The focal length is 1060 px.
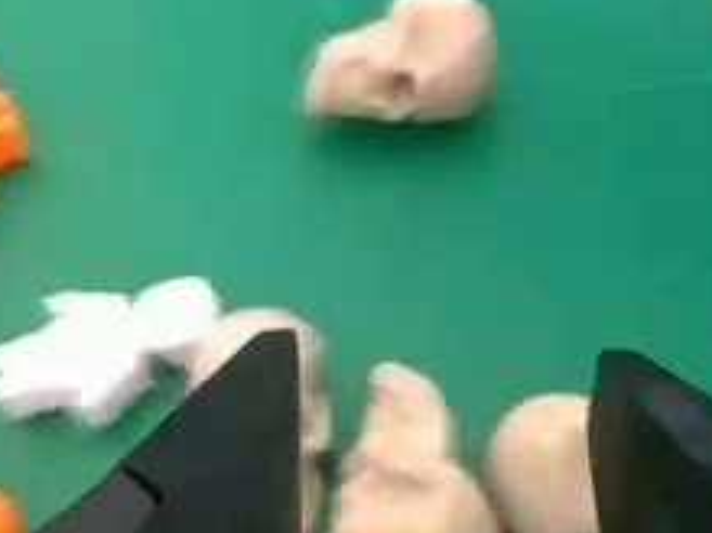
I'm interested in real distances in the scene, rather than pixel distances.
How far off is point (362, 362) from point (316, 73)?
0.049m

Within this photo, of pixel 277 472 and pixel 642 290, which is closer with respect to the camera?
pixel 277 472

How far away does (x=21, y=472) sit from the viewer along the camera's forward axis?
0.160m

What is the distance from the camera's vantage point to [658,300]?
0.165 m

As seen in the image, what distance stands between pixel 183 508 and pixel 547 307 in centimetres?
10.4

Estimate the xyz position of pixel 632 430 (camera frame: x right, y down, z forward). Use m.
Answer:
(0.023, 0.014, 0.089)

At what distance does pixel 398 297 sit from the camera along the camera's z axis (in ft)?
0.554

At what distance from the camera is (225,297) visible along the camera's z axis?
0.171 metres

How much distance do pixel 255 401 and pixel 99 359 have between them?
0.074m

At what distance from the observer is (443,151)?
0.595ft

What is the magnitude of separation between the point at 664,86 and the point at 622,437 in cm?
10.7

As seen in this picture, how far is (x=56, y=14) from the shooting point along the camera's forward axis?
0.204 meters

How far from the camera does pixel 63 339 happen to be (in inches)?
6.26

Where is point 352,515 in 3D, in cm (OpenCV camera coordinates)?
(0.0, 3.2, 13.7)

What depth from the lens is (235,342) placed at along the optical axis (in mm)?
148

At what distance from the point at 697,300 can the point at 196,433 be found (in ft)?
0.342

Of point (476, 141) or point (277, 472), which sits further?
point (476, 141)

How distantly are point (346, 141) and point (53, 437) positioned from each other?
0.069 metres

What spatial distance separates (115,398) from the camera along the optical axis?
6.26 inches

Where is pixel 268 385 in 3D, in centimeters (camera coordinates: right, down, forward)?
(-0.8, 1.0, 9.5)

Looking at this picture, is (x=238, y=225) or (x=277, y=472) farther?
(x=238, y=225)
